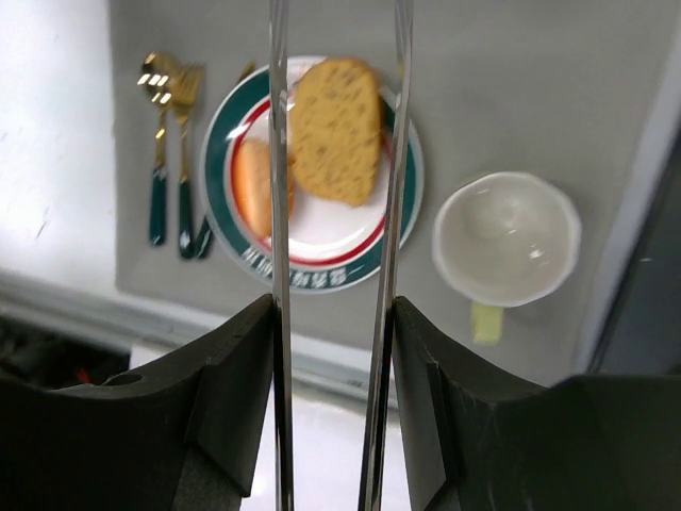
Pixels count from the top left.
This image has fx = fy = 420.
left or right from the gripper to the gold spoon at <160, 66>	left
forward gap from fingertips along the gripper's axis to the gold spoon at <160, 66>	29.2 cm
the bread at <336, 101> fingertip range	22.0 cm
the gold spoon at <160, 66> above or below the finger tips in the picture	above
